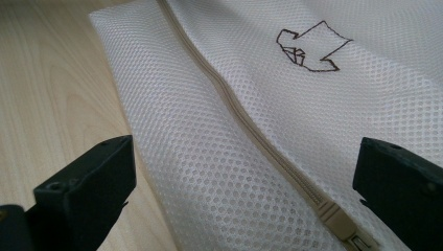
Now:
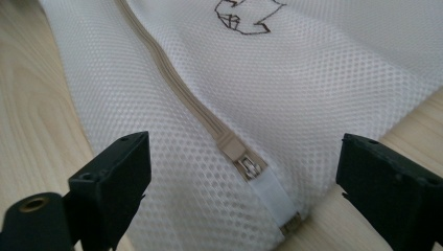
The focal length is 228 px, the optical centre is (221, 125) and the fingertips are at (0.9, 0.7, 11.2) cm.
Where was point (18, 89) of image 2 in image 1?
[72, 119]
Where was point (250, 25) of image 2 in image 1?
[316, 61]
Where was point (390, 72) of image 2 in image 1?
out of view
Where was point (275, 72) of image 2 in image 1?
[352, 119]
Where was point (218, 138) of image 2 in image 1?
[318, 208]
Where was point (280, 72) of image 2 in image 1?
[358, 119]
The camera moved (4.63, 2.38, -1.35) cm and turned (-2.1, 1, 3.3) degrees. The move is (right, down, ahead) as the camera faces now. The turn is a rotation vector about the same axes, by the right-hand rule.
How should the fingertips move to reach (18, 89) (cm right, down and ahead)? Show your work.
Same point in image 1: (72, 119)
Lens distortion: small
With the camera's turn undone = (72, 119) rotated by (2.1, -1, -3.3) degrees = (66, 119)
Parallax in x = 66 − 18 = 48 px
Pixels from centre = 66 − 221 = -155 px
Depth = (focal length × move right − pixels from centre × move ahead) ÷ parallax = (228 × 4.63 − (-155) × (-1.35)) ÷ 48 = (1055.64 − 209.25) ÷ 48 = 846.39 ÷ 48 = 17.6 cm
Right of the camera = (x − centre x) × depth ÷ focal length = (18 − 221) × 17.6 ÷ 228 = -15.7 cm
Down from the camera = (y − centre y) × depth ÷ focal length = (89 − 125) × 17.6 ÷ 228 = -2.8 cm
From the fingertips = (right, down, depth) − fingertips = (-15.7, -2.8, 17.6) − (0.9, 0.7, 11.2) = (-16.6, -3.5, 6.4) cm
Would closing now pinch that exact spot? no
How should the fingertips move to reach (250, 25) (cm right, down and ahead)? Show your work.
Same point in image 1: (316, 61)
Lens distortion: small
With the camera's turn undone = (316, 61) rotated by (2.1, -1, -3.3) degrees = (308, 47)
Parallax in x = 308 − 250 = 58 px
Pixels from centre = 308 − 221 = 87 px
Depth = (focal length × move right − pixels from centre × move ahead) ÷ parallax = (228 × 4.63 − 87 × (-1.35)) ÷ 58 = (1055.64 − (-117.45)) ÷ 58 = 1173.09 ÷ 58 = 20.2 cm
Right of the camera = (x − centre x) × depth ÷ focal length = (250 − 221) × 20.2 ÷ 228 = 2.6 cm
Down from the camera = (y − centre y) × depth ÷ focal length = (25 − 125) × 20.2 ÷ 228 = -8.9 cm
From the fingertips = (right, down, depth) − fingertips = (2.6, -8.9, 20.2) − (0.9, 0.7, 11.2) = (1.7, -9.6, 9.0) cm
Would closing now pinch that exact spot? no
